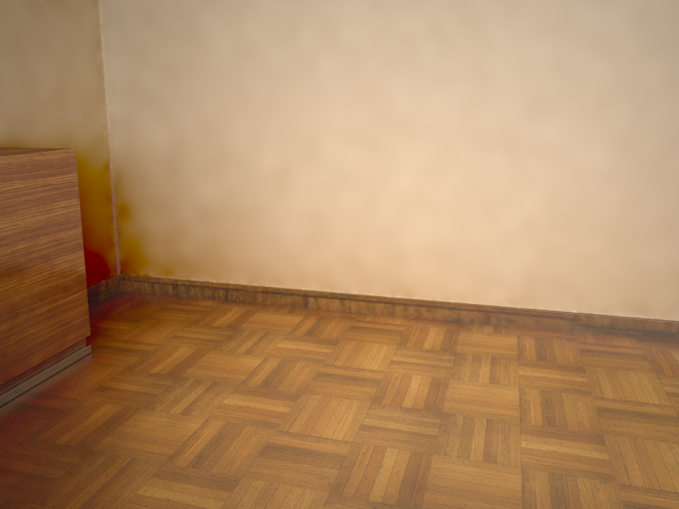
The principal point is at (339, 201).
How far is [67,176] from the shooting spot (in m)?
2.38

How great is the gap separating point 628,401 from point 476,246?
95 centimetres

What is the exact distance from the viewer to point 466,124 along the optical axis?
2741 millimetres

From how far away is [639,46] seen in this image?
249 centimetres

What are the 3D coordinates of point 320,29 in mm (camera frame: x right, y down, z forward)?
(-92, -841, 2857)

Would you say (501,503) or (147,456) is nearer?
(501,503)

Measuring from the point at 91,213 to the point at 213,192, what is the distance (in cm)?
67

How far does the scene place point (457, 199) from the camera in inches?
111

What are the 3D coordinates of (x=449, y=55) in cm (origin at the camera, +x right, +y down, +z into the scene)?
(51, -68, 271)

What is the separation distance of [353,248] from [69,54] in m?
1.74

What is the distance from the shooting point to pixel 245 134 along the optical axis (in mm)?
3057

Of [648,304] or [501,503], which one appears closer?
[501,503]

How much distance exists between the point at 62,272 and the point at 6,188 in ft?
1.45

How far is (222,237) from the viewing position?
10.5 feet

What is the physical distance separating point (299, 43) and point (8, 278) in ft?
5.42

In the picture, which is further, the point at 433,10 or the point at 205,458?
the point at 433,10

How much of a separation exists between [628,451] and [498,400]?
0.45 m

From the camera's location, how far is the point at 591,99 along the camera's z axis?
8.46 feet

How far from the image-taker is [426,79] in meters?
2.76

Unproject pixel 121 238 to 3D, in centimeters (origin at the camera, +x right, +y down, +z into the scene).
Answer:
(-126, 21, 338)

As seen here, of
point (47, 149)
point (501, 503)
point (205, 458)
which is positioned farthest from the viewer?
point (47, 149)

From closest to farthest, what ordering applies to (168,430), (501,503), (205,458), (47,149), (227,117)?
1. (501,503)
2. (205,458)
3. (168,430)
4. (47,149)
5. (227,117)

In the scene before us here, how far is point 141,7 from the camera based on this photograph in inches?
122
